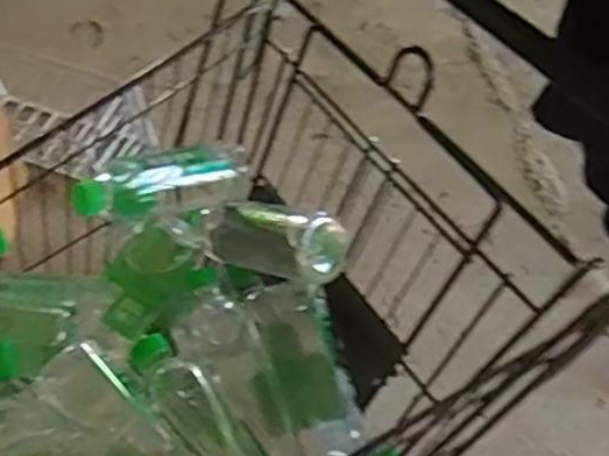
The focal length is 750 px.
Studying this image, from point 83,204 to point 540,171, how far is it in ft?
4.321

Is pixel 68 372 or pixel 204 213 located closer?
pixel 68 372

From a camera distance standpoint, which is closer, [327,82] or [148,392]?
[148,392]

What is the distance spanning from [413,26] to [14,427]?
1747 millimetres

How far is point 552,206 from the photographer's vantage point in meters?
1.713

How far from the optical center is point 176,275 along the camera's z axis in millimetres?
697

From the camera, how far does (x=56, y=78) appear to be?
1707mm

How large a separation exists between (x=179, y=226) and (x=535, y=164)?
48.98 inches

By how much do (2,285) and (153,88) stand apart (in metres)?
0.237

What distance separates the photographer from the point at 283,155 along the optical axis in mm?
741

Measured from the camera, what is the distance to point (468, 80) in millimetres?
1940

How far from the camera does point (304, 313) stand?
71.2 cm

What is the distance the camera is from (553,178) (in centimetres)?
175.9

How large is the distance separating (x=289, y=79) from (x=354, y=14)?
1.596 metres

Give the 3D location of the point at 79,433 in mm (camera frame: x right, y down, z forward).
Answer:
(-190, 174, 626)

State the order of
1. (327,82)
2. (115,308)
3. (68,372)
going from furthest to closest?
1. (327,82)
2. (115,308)
3. (68,372)

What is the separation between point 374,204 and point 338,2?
1664 millimetres

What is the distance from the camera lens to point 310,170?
70.9 cm

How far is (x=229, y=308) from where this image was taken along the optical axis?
0.703 meters

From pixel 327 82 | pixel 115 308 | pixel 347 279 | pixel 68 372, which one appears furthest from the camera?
pixel 327 82

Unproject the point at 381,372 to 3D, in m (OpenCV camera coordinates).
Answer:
(0.069, 0.131, 0.693)

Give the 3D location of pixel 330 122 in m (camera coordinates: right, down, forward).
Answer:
(0.023, -0.096, 0.680)

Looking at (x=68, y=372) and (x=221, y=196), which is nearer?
(x=68, y=372)
